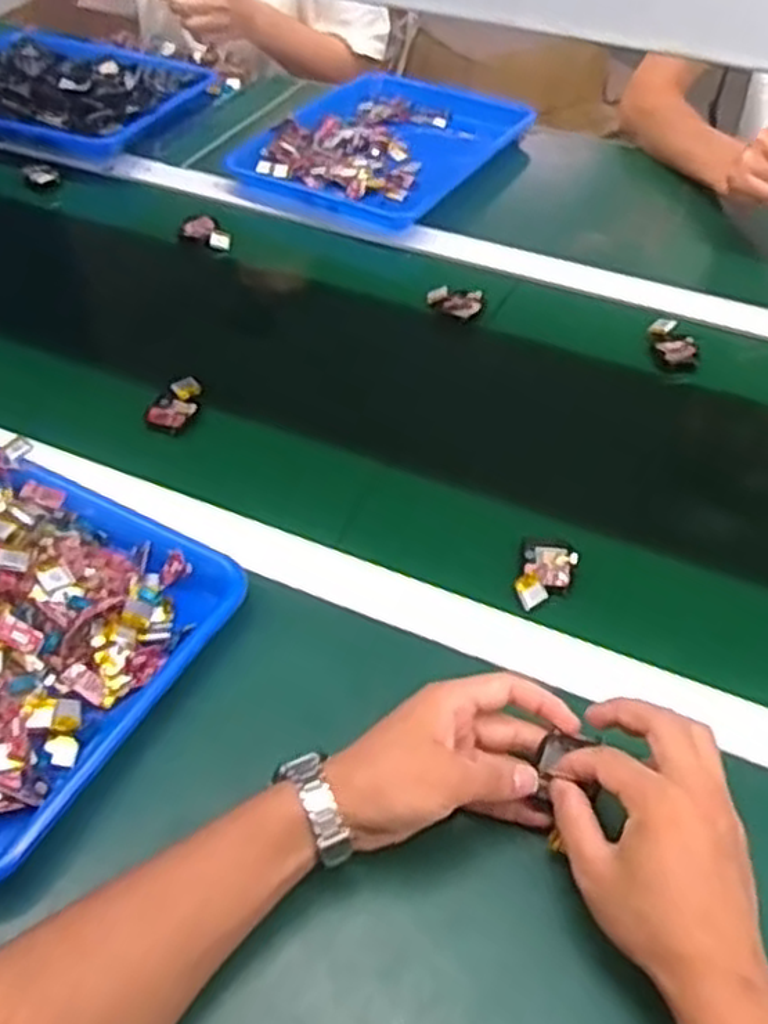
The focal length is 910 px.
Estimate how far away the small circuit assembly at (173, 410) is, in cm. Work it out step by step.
Endpoints: (199, 381), (152, 429)
Physical size ~ 5.7 cm
Size in pixels = sqrt((199 - 152)**2 + (429 - 381)**2) = 67 px
Depth = focal length * physical size / size in pixels = 910 * 5.7 / 67 = 77.4 cm
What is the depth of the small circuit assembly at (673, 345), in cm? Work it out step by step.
Endpoints: (670, 318), (670, 372)
Physical size ~ 4.9 cm
Size in pixels = 372 - 318 = 54 px
Depth = focal length * physical size / size in pixels = 910 * 4.9 / 54 = 82.6 cm
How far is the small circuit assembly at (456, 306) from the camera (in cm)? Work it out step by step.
Endpoints: (425, 300), (485, 306)
Physical size ~ 5.7 cm
Size in pixels = sqrt((485 - 425)**2 + (306 - 300)**2) = 60 px
Depth = focal length * physical size / size in pixels = 910 * 5.7 / 60 = 86.5 cm
